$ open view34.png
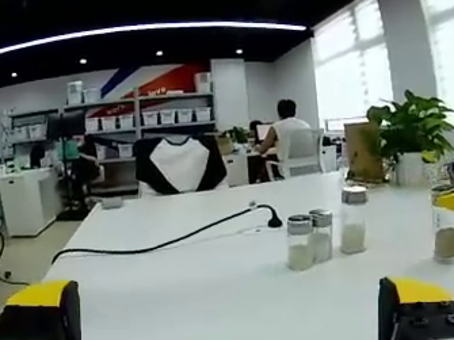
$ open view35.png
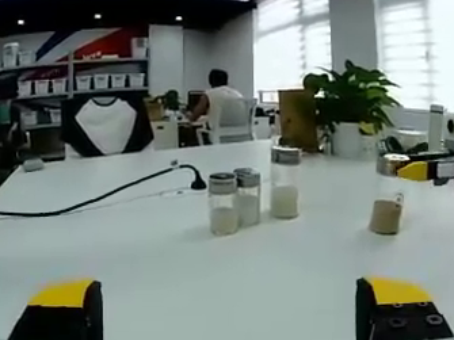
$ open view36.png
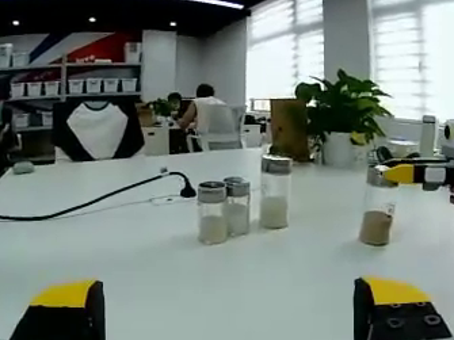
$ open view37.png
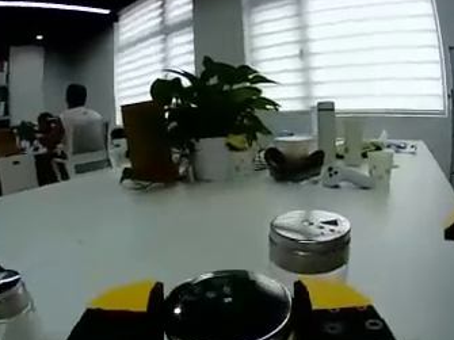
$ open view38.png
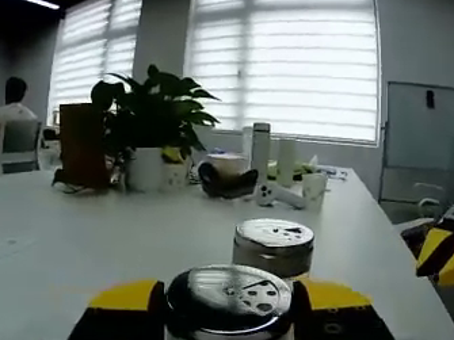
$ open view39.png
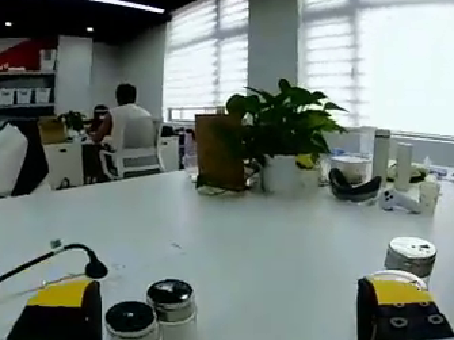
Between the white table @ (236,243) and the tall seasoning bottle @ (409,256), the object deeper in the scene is the white table.
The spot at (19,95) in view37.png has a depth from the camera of 3.70 meters.
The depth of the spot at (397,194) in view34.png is 0.83 meters.
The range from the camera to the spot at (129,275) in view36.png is 0.33 meters.
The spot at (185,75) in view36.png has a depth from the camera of 5.38 meters.
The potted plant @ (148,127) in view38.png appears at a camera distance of 0.77 meters.
